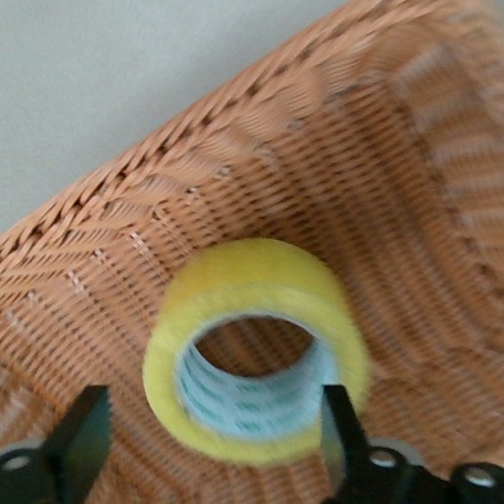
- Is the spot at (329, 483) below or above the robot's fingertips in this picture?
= below
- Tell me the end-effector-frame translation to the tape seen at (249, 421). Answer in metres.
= 0.012 to the right; 0.054 down; 0.095 forward
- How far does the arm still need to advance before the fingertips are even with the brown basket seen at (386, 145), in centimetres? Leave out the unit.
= 9.8
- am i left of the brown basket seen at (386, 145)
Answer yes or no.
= yes
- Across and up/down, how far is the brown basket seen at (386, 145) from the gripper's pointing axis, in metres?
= 0.082 to the right; 0.091 up
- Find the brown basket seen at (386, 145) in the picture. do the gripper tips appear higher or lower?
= lower
